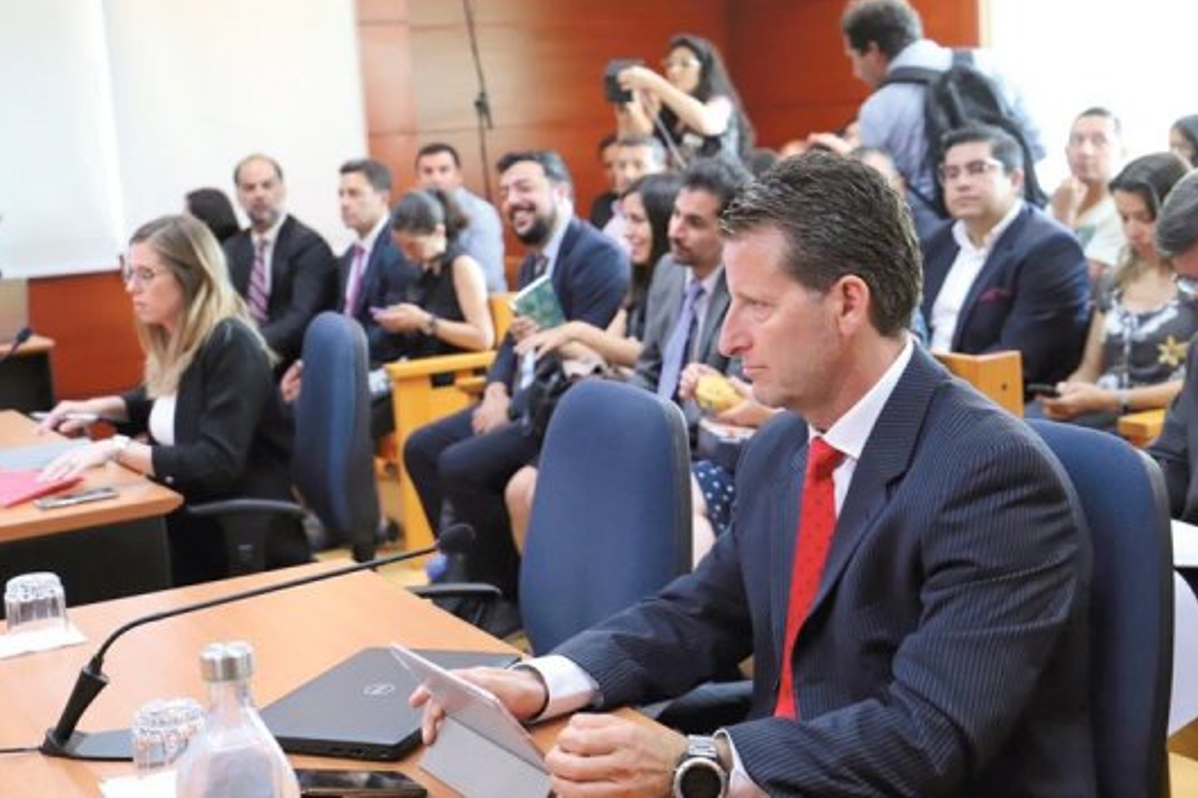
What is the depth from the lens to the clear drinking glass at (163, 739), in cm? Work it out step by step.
Edge pixels: (167, 698), (167, 768)
Actual size across the line of sight ≈ 7.8 cm
Size in pixels = 768 - 698 = 70 px
Focal length ≈ 1450 px
Distance from the camera = focal length · actual size / size in pixels = 1450 · 7.8 / 70 = 161.6 cm
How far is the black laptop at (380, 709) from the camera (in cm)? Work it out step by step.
Edge pixels: (261, 711), (514, 655)
Actual size across the line of sight ≈ 30.7 cm
Size in pixels = √((514 - 261)² + (711 - 655)²) = 259 px
Distance from the camera = focal length · actual size / size in pixels = 1450 · 30.7 / 259 = 171.9 cm
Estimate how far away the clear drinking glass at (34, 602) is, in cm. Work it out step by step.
Edge pixels: (2, 602), (66, 603)
Actual size across the line of sight ≈ 9.3 cm
Size in pixels = √((66 - 2)² + (603 - 602)²) = 64 px
Distance from the camera = focal length · actual size / size in pixels = 1450 · 9.3 / 64 = 210.7 cm
